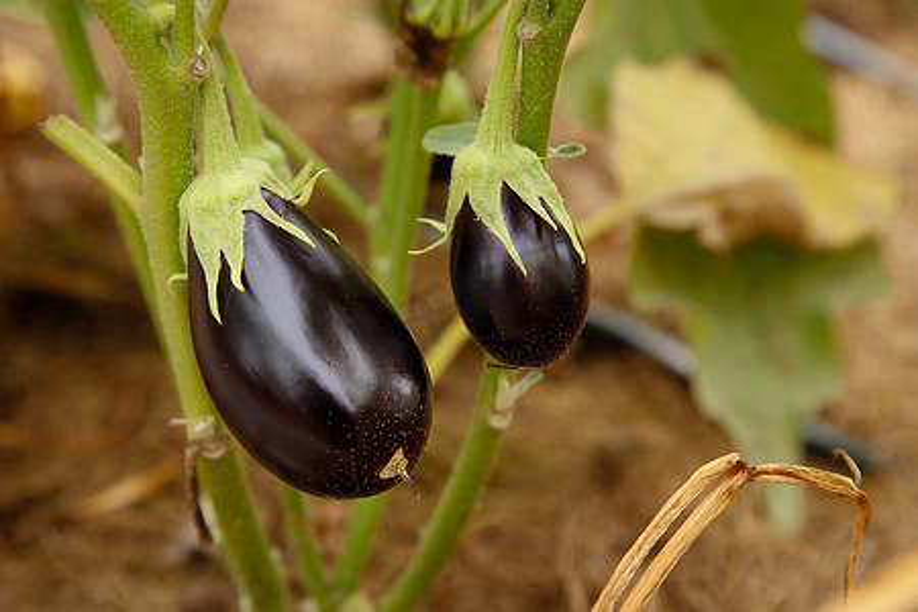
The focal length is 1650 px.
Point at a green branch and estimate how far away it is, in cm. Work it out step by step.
Pixel: (94, 158)
Endpoints: (49, 119), (139, 198)
Size in the image = √((139 - 49)² + (198 - 119)²) = 120 px
True size ≈ 4.7 cm
Depth = focal length · true size / size in the image = 1650 · 4.7 / 120 = 64.6 cm
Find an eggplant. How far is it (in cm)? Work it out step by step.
Pixel: (311, 362)
Endpoints: (245, 215), (384, 488)
Size in the image = √((384 - 245)² + (488 - 215)²) = 306 px
True size ≈ 10.9 cm
Depth = focal length · true size / size in the image = 1650 · 10.9 / 306 = 58.8 cm
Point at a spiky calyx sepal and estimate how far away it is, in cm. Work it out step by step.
Pixel: (488, 184)
Endpoints: (453, 170), (582, 245)
Size in the image = √((582 - 453)² + (245 - 170)²) = 149 px
True size ≈ 5.6 cm
Depth = focal length · true size / size in the image = 1650 · 5.6 / 149 = 62.0 cm
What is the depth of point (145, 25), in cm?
59.1
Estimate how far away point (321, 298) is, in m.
0.588
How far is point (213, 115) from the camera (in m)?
0.608
